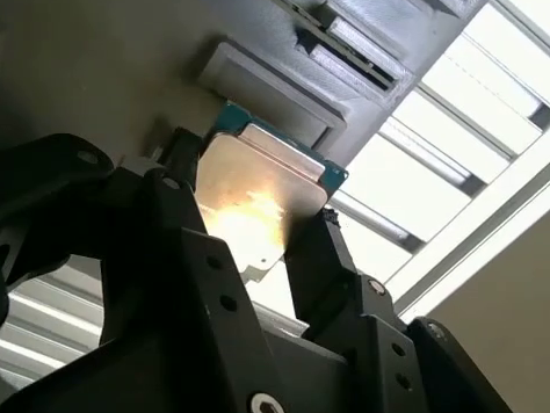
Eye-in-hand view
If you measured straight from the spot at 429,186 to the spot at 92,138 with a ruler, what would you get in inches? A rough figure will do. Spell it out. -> six inches
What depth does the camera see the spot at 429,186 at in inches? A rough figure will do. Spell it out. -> nine inches
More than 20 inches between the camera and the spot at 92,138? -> no
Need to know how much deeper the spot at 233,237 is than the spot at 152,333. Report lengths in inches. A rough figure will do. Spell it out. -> three inches
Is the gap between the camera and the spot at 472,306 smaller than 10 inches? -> no
